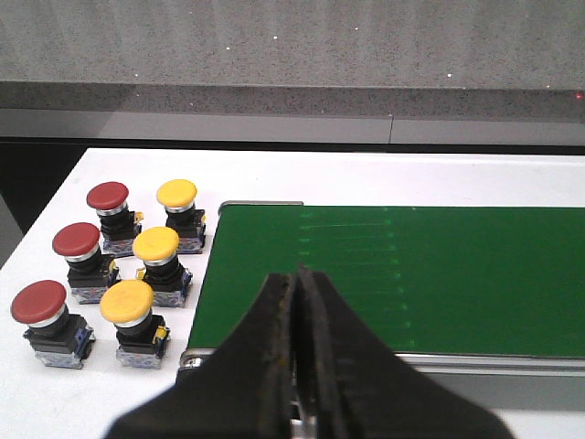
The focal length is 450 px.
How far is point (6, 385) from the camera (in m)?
0.36
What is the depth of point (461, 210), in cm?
40.8
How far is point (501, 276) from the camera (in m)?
0.35
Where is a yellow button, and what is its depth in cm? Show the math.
Pixel: (126, 301)
Edge pixels: (101, 301), (152, 301)
Size in the image = 152 - 101 = 51 px
True size ≈ 3.7 cm
Depth = focal length · true size / size in the image = 450 · 3.7 / 51 = 32.6 cm
